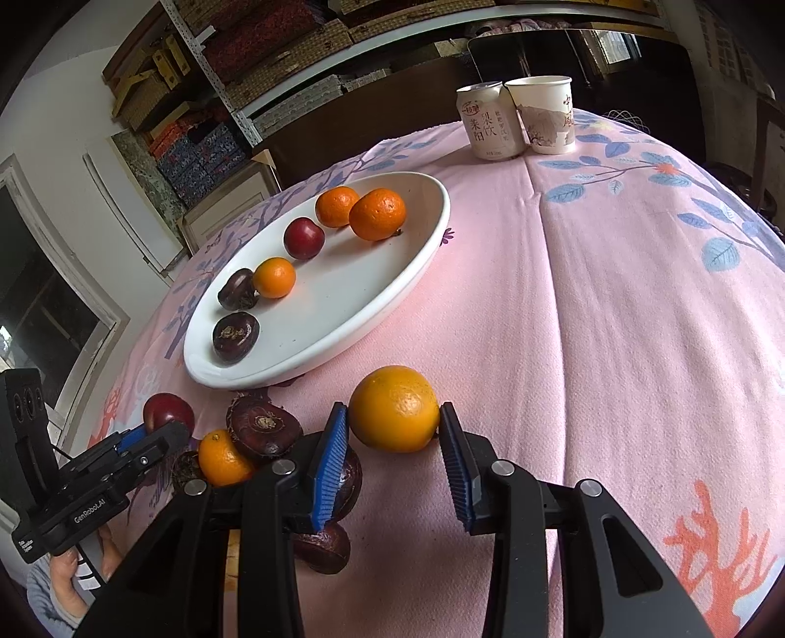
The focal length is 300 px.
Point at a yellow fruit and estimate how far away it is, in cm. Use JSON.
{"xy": [393, 406], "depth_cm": 10.8}
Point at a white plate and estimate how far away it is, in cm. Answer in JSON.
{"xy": [353, 284], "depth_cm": 21.8}
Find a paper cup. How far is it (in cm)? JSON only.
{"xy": [543, 98], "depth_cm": 19.7}
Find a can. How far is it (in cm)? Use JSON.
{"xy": [486, 107], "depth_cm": 23.6}
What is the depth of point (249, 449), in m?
0.126
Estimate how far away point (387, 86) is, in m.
0.798
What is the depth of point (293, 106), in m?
0.897
